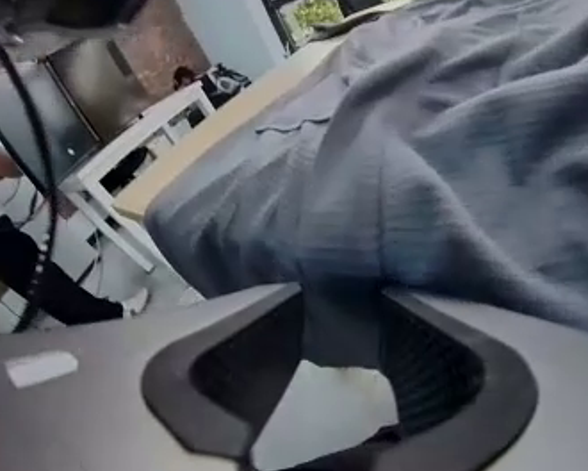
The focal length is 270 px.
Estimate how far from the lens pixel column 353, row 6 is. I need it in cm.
125.6 centimetres

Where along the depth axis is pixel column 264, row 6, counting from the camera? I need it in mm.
2241 millimetres

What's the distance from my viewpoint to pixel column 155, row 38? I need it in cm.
246.9 centimetres

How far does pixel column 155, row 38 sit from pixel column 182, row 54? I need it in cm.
38.2 centimetres

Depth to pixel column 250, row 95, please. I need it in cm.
43.2 centimetres

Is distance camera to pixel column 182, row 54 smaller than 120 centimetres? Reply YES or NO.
NO

